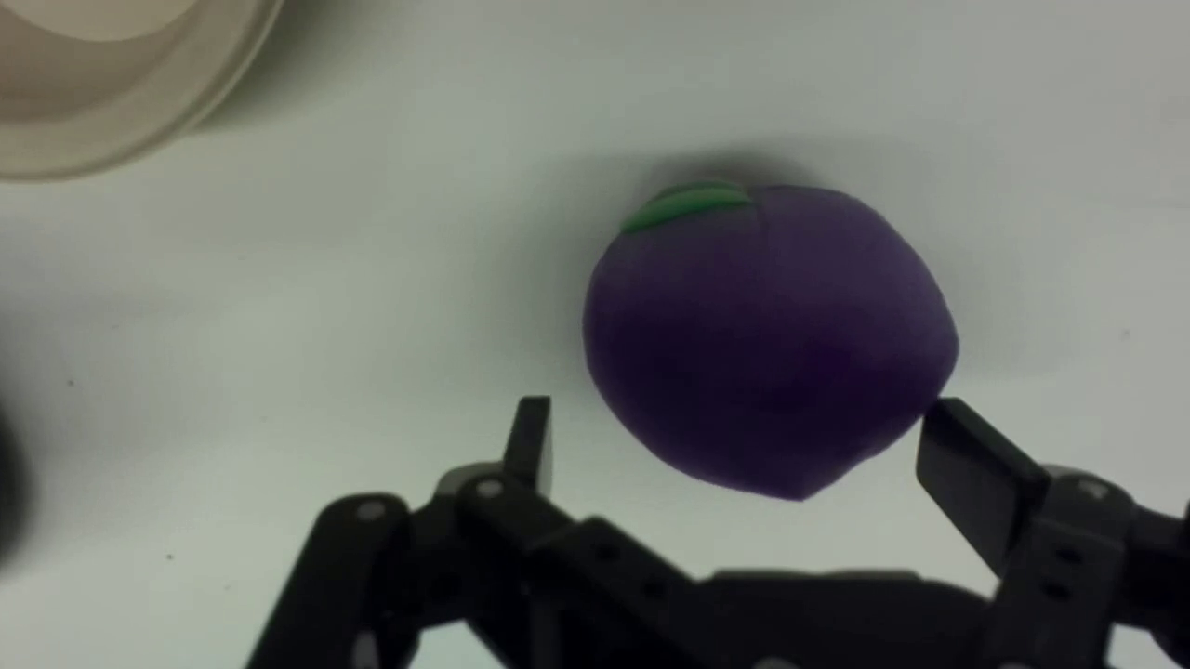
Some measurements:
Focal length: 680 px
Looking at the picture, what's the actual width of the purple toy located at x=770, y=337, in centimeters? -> It's about 7.5 centimeters across.
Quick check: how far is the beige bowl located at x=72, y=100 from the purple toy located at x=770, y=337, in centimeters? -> The distance is about 17.1 centimeters.
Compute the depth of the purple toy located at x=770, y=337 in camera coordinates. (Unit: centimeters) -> Estimated at 13.8 centimeters.
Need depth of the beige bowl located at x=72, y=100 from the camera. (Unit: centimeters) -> Approximately 16.2 centimeters.
